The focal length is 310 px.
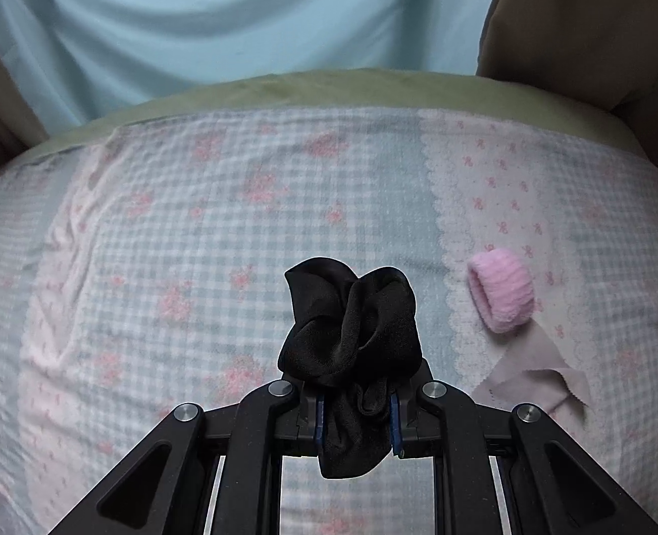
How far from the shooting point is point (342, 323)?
9.4 centimetres

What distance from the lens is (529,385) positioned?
0.796 feet

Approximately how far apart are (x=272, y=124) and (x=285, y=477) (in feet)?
1.34

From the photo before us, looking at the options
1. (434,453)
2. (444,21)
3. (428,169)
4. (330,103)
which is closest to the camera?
(434,453)

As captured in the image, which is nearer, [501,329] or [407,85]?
[501,329]

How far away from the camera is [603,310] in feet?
0.85

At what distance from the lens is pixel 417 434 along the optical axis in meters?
0.07

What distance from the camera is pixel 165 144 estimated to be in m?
0.39

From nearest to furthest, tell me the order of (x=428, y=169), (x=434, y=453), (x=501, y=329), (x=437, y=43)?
1. (x=434, y=453)
2. (x=501, y=329)
3. (x=428, y=169)
4. (x=437, y=43)

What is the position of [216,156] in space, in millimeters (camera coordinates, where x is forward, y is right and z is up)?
(368, -148, 140)

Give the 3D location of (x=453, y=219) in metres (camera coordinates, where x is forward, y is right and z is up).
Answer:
(0.314, 0.134, 0.051)

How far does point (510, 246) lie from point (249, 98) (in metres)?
0.41

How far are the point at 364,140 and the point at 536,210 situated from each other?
232 mm

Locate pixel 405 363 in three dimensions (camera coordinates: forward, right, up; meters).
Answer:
(0.090, 0.023, -0.030)

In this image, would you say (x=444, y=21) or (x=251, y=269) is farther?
(x=444, y=21)

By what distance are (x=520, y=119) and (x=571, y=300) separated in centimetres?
28.1

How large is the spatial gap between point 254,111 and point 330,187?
0.589 ft

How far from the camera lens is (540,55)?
36.2cm

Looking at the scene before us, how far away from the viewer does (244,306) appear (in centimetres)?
29.6

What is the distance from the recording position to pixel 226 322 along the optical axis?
29.1 centimetres

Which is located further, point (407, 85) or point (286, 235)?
point (407, 85)

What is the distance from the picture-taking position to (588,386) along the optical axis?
21.8 centimetres

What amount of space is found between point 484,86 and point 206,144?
44.3 centimetres
